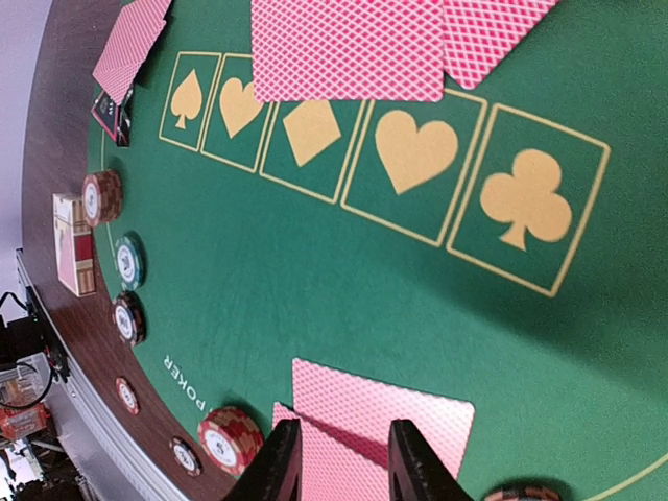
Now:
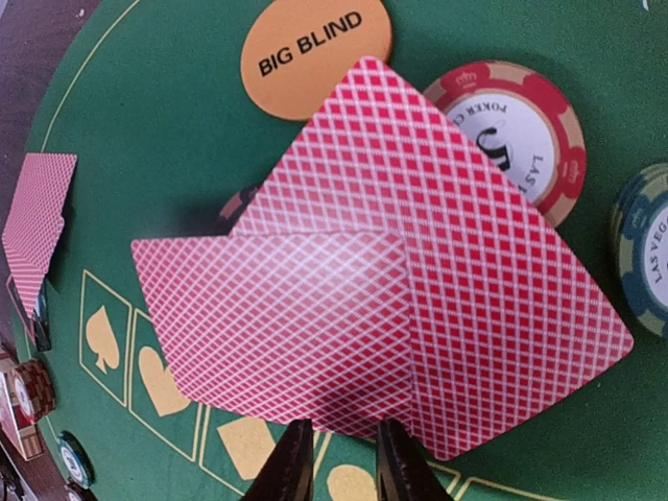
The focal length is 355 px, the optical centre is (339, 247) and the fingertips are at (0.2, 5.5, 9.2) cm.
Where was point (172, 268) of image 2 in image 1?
out of view
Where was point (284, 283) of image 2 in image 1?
out of view
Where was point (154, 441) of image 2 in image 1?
[219, 169]
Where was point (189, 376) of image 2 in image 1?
[269, 75]
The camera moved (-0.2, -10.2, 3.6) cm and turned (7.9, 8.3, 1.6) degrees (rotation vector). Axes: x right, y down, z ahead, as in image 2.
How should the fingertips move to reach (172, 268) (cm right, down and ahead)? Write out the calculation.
In image 1: out of view, so can't triangulate
Depth ~ 9.4 cm
Right of the camera ~ -4.8 cm
Down from the camera ~ 0.6 cm
From the fingertips = (right, down, depth) - fingertips = (-4.8, 0.6, 9.4) - (0.2, 5.5, 9.2) = (-5.0, -4.9, 0.2) cm
Would the fingertips close on that exact spot? no
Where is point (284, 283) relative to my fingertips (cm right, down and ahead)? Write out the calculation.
In image 1: out of view, so can't triangulate
Depth ~ 8.3 cm
Right of the camera = (x - centre x) * depth / focal length = (284 - 339) * 8.3 / 355 = -1.3 cm
Down from the camera = (y - centre y) * depth / focal length = (283 - 247) * 8.3 / 355 = 0.8 cm
From the fingertips = (right, down, depth) - fingertips = (-1.3, 0.8, 8.3) - (0.2, 5.5, 9.2) = (-1.5, -4.7, -0.9) cm
Would the fingertips close on that exact spot? no
